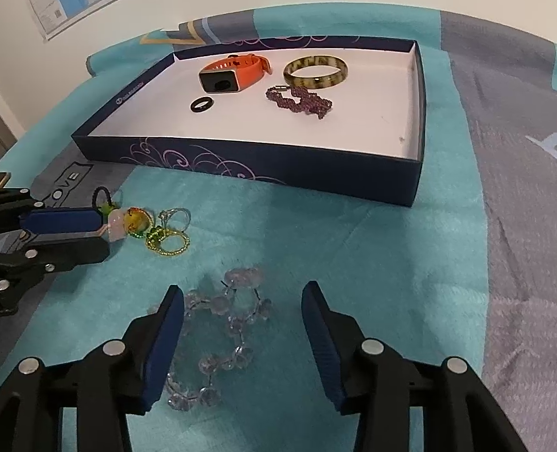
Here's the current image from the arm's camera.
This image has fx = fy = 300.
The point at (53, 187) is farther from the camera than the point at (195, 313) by 4.1 inches.
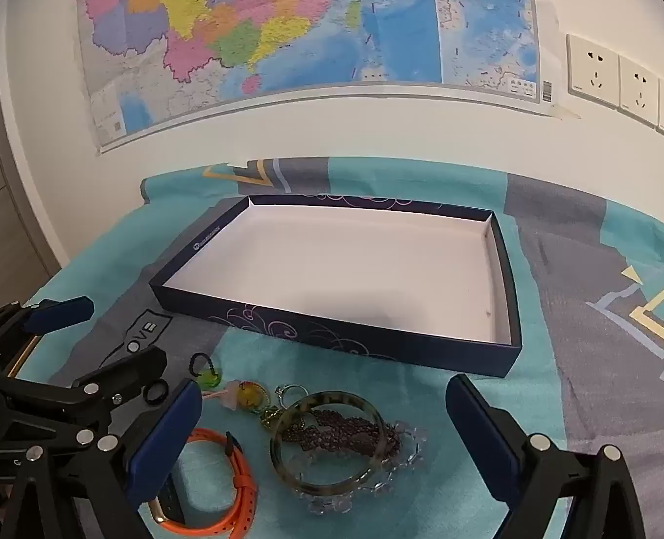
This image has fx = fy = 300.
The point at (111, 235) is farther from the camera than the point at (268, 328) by 8.7 inches.
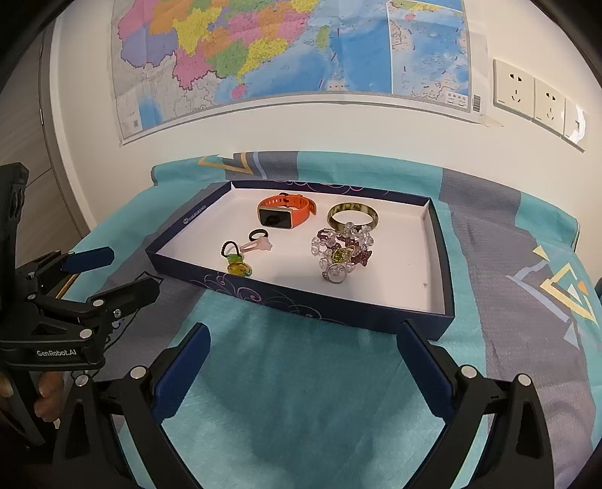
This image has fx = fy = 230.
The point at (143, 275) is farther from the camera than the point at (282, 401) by 4.0 inches.
